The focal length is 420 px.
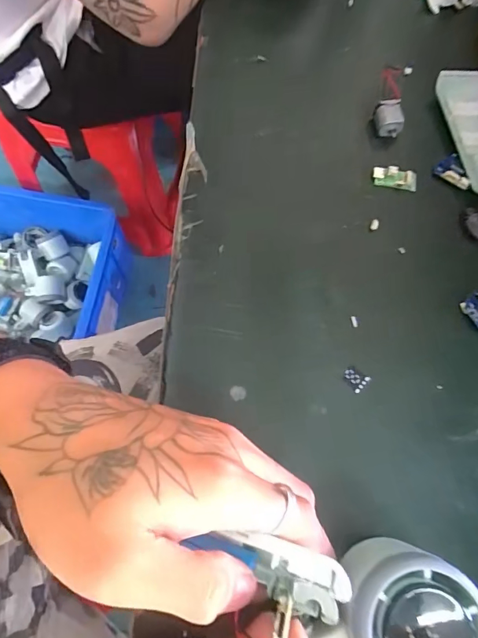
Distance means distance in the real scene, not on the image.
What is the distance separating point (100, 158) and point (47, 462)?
2.264ft

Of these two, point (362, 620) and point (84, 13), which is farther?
point (84, 13)

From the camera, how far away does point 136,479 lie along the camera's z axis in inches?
6.29

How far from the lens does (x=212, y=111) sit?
0.377 metres

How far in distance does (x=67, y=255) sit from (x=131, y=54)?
508 mm

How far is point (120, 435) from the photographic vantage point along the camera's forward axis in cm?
17.7

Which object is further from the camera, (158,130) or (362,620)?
(158,130)

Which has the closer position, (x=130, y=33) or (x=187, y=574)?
(x=187, y=574)

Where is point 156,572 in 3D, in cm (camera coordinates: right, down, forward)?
(-3.0, 9.1, 15.2)

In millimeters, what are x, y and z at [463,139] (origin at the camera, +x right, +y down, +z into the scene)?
(165, -132, 311)

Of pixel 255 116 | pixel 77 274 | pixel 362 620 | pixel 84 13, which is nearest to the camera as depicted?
pixel 362 620

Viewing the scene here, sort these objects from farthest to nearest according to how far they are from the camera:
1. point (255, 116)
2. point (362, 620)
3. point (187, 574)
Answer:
point (255, 116)
point (362, 620)
point (187, 574)

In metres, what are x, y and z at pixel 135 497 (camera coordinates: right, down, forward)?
(-0.038, 0.066, 0.156)

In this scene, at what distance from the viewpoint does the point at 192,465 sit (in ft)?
0.563

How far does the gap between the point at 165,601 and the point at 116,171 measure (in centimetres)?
78.4

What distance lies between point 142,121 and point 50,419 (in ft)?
2.336

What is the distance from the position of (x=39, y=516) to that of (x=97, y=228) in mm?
831

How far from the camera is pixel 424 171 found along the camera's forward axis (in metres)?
0.311

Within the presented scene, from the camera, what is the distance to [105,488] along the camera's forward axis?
15.8 centimetres

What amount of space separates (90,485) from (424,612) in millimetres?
149

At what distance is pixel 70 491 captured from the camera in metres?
0.161

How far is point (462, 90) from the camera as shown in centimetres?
32.1

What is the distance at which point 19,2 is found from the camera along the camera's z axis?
49.3 centimetres
